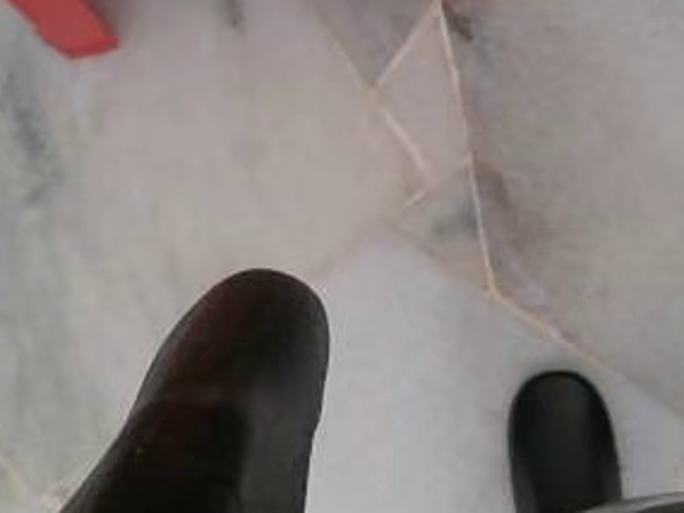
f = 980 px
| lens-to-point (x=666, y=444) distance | 25 in |
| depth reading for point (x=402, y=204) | 26 in |
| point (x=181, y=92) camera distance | 28 in |
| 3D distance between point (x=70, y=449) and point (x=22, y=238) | 6 in |
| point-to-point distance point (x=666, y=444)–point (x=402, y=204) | 9 in |
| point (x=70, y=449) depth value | 28 in |
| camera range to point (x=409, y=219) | 26 in |
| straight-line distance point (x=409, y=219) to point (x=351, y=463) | 7 in |
